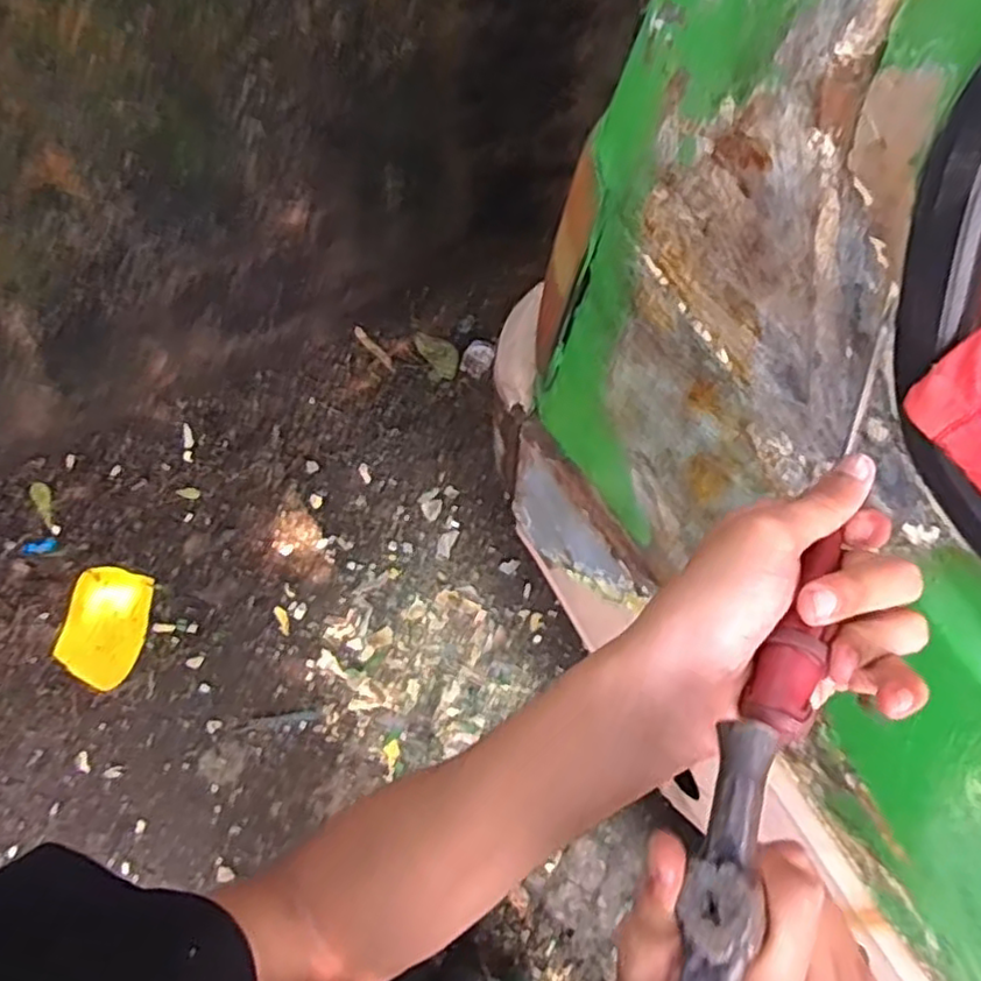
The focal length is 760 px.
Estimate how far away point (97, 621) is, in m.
1.38
